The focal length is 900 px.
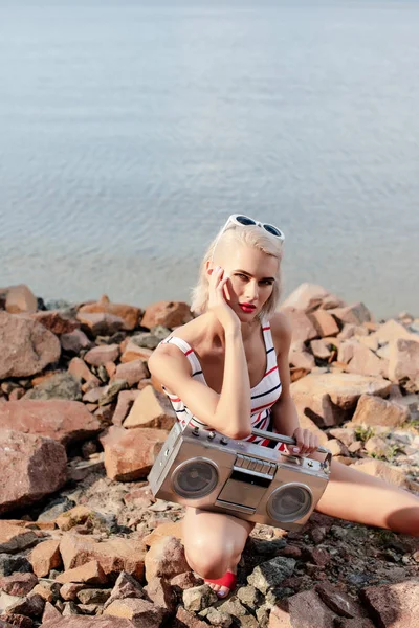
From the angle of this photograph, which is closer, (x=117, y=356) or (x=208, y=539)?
(x=208, y=539)

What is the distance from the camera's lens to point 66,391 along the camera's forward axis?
189 inches

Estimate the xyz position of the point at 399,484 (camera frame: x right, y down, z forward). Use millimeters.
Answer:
(792, 709, 3742)

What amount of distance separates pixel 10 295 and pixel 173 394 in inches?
126

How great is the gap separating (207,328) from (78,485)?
135cm

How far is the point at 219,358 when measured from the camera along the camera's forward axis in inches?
120

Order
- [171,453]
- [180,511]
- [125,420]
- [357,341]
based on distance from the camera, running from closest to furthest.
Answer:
[171,453] → [180,511] → [125,420] → [357,341]

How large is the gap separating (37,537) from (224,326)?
1253 mm

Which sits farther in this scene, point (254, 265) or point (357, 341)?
point (357, 341)

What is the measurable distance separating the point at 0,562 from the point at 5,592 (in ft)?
0.68

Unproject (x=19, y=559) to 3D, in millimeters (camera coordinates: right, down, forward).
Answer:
(-680, 879, 3215)

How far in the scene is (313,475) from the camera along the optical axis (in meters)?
2.90

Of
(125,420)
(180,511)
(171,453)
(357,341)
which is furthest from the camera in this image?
(357,341)

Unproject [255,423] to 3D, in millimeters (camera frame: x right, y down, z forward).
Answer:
(162, 390, 3203)

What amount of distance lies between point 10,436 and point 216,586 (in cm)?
135

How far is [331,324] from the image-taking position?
5.43 m

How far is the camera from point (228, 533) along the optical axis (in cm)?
294

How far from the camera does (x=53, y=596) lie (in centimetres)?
295

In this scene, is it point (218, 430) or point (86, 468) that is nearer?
point (218, 430)

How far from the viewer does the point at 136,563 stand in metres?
3.08

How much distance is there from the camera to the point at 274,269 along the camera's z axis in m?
2.91

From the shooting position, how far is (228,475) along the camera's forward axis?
9.42 ft

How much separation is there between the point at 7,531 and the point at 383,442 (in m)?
1.75
